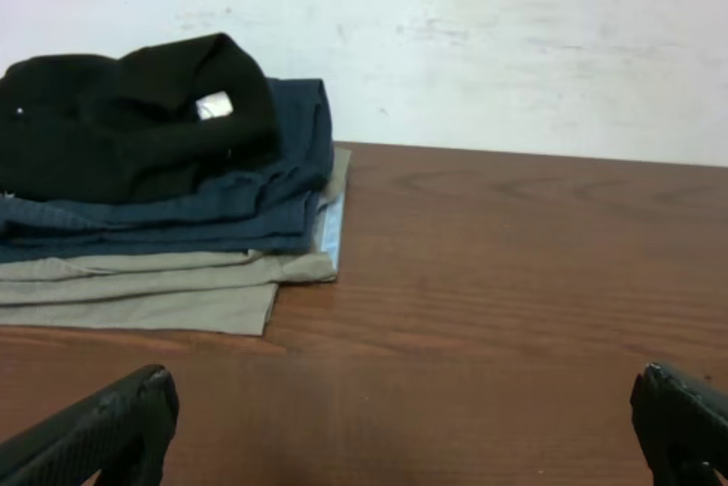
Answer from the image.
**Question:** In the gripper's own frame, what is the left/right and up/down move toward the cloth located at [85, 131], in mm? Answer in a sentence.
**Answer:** It's 245 millimetres to the left and 28 millimetres down in the gripper's frame.

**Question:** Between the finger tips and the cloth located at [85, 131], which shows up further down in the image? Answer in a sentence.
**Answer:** The finger tips are further down in the image.

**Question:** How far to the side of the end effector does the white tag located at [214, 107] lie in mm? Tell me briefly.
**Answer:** 168 millimetres to the left, approximately.

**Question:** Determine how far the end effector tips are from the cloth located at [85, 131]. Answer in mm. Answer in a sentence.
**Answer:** It's 376 millimetres.

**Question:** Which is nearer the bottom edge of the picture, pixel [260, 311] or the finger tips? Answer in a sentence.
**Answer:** The finger tips are closer to the bottom edge than pixel [260, 311].

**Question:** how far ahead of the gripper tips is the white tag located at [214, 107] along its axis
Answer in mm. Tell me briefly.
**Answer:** About 347 millimetres along the axis.

